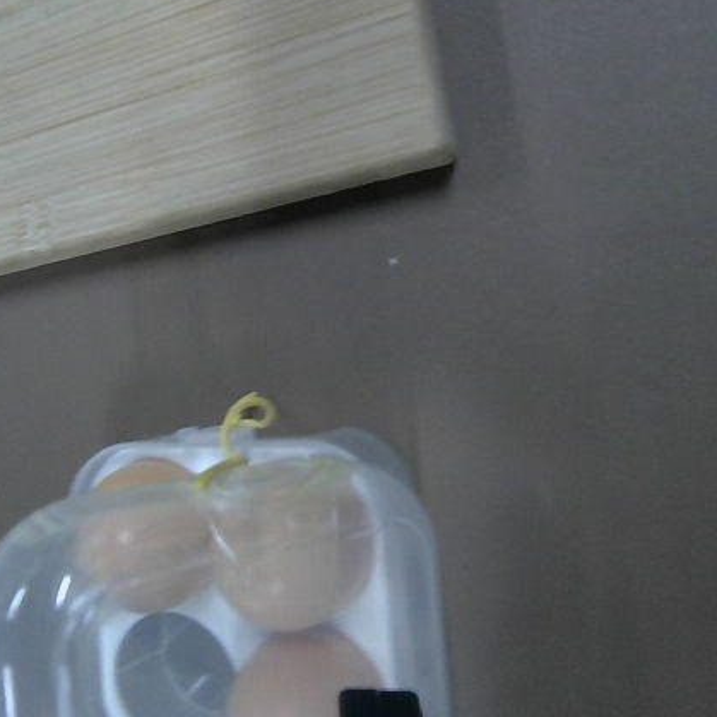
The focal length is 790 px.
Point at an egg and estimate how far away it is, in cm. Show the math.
Location: (298, 675)
Edge pixels: (240, 672), (379, 672)
Apparent size = 379 − 240 = 139 px
Actual size ≈ 3.6 cm
Distance from the camera = focal length × actual size / apparent size = 790 × 3.6 / 139 = 20.5 cm
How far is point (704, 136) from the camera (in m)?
0.209
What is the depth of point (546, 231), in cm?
22.4
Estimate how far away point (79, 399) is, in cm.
28.7
